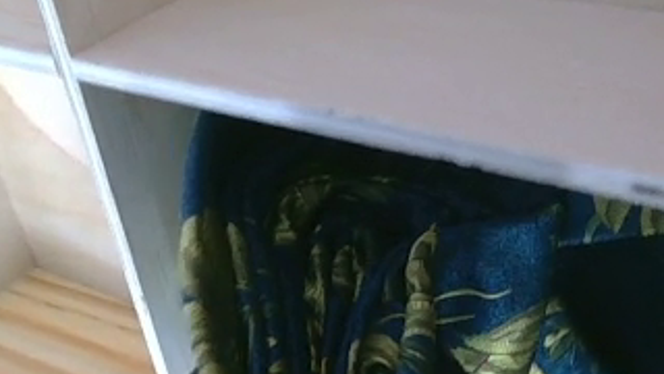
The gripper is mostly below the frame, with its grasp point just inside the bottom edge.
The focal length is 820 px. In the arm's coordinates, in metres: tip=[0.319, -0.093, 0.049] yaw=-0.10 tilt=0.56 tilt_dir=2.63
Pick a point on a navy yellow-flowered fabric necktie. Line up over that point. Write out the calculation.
Navy yellow-flowered fabric necktie: at (347, 269)
Where the gripper would land: (418, 258)
Gap right in the picture ≈ 0.003 m
Gap up in the picture ≈ 0.023 m
Picture right, in the arm's axes = (cos(yaw), sin(yaw)) = (cos(-0.10), sin(-0.10)) = (0.995, -0.100)
Picture up, in the arm's axes = (-sin(yaw), cos(yaw)) = (0.100, 0.995)
Move = gap right * picture right + gap up * picture up = 0.003 * (0.995, -0.100) + 0.023 * (0.100, 0.995) = (0.005, 0.023) m
New position = tip + move = (0.319, -0.093) + (0.005, 0.023) = (0.324, -0.070) m
Length of the move = sqrt(0.005^2 + 0.023^2) = 0.024 m
Already lined up (within 0.02 m)? 0.024 >= 0.02, so no
